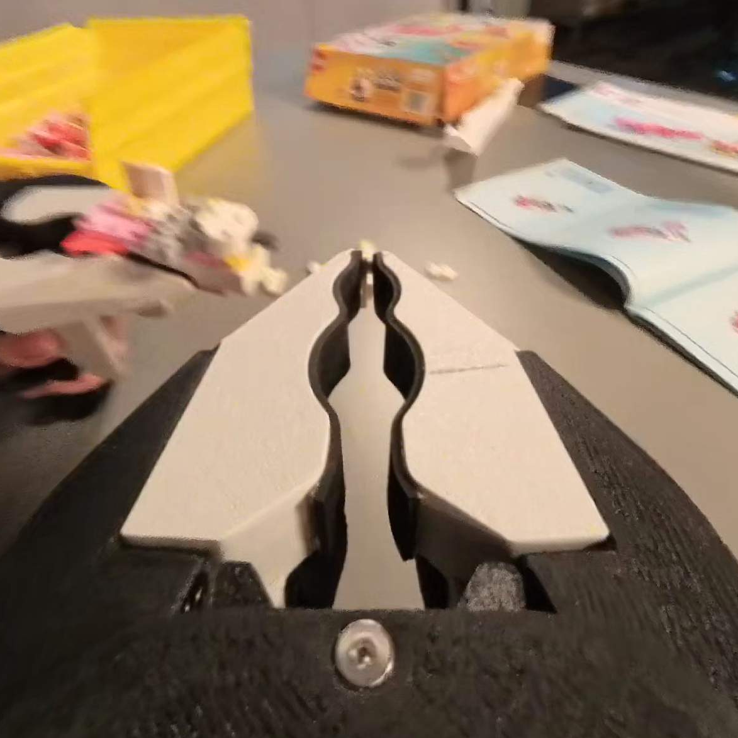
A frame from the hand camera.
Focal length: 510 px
Query: Between the point at (18, 10) and the point at (419, 260), what's the distance?
[A] 289 centimetres
[B] 65 centimetres
[C] 137 centimetres
[D] 611 centimetres
Result: [A]
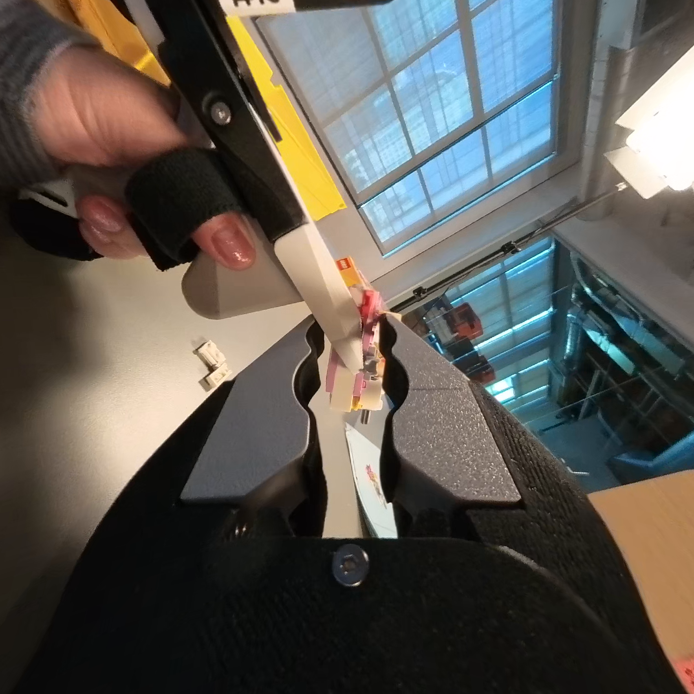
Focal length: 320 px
Query: Between the point at (323, 258) and the point at (522, 467), what's the distance?
[A] 16 centimetres
[B] 9 centimetres
Result: [B]
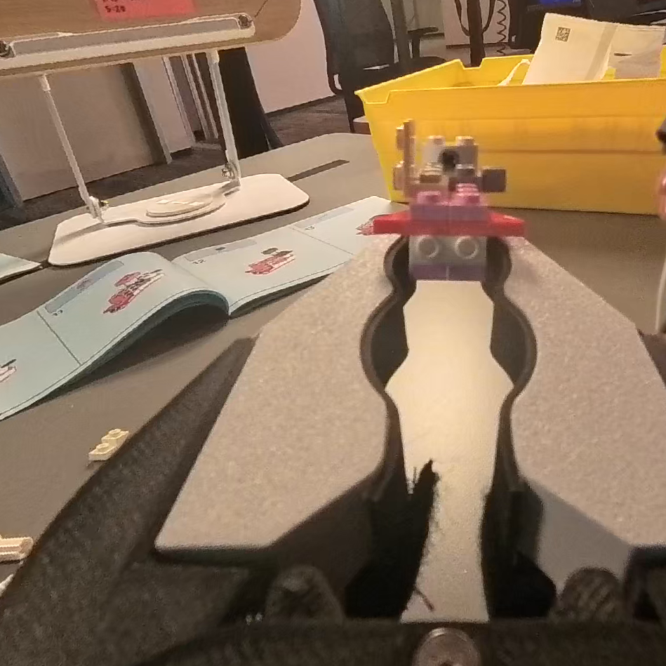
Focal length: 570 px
Query: Between the point at (390, 357) and the point at (551, 63), what's the distance?
[A] 46 centimetres
[B] 78 centimetres
Result: [A]
